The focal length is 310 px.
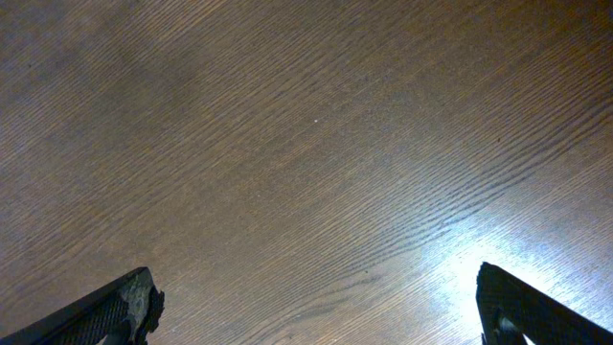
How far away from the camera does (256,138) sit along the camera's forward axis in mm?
269

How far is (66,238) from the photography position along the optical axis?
10.87 inches

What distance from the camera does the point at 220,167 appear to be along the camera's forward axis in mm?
271

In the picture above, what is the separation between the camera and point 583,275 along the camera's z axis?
28.1 cm

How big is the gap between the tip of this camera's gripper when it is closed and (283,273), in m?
0.19

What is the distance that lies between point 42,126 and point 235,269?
21.0cm

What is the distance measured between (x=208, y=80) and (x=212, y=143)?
0.05 metres

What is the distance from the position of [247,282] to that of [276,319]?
4.4 cm

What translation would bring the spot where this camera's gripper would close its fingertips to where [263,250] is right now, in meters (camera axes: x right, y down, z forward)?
(-0.035, 0.036, 0.183)

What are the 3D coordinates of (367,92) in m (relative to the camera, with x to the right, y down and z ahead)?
(0.054, -0.067, 0.266)

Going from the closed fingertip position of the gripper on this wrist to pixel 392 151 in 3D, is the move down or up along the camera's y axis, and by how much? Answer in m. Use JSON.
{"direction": "up", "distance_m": 0.052}

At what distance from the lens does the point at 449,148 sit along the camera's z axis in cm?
27.0

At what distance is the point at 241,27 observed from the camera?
26.1cm

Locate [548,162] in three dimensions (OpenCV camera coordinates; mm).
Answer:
(216, -8, 272)

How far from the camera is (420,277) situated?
0.919ft

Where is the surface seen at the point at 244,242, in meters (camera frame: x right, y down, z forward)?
(-0.053, 0.064, 0.277)

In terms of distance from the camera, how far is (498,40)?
0.26 meters

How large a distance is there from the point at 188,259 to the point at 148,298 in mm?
204

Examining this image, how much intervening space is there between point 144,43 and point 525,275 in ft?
1.29

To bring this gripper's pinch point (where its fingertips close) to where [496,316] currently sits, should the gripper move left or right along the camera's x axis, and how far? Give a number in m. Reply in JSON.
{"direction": "right", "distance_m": 0.047}

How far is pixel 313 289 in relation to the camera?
11.06 inches

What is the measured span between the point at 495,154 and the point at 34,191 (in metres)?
0.41
